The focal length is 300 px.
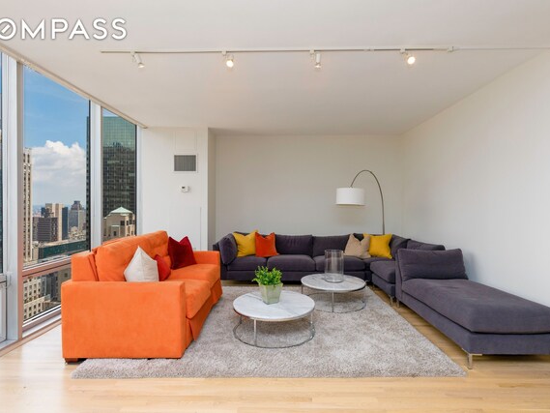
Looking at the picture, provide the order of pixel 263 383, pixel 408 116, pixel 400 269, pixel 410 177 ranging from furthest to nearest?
pixel 410 177 > pixel 408 116 > pixel 400 269 > pixel 263 383

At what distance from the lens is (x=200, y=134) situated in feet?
17.3

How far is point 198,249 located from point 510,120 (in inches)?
181

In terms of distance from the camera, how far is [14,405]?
1.91 meters

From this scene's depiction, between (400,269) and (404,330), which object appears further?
(400,269)

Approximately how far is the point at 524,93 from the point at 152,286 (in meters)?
3.99

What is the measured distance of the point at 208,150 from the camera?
5.27m

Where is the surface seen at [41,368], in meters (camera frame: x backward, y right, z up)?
(-2.34, -1.89, -1.31)

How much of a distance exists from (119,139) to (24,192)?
2021 mm

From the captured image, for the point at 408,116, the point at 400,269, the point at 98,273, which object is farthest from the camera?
the point at 408,116

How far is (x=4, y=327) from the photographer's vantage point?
273 centimetres

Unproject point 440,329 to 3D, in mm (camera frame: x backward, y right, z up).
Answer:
(-2901, 1555, -1159)

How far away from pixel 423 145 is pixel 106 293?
5.01 metres

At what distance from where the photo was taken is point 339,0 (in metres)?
2.06

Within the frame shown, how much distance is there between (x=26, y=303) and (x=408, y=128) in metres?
6.04

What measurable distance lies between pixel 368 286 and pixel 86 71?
478cm

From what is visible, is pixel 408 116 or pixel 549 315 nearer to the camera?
pixel 549 315

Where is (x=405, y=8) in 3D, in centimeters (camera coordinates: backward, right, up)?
(-217, 92, 140)

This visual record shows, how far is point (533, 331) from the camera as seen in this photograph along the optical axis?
248 centimetres

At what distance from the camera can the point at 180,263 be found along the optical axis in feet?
12.8

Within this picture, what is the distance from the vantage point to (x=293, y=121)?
16.0 feet

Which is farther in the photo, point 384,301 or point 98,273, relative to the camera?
point 384,301

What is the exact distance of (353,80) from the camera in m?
3.37
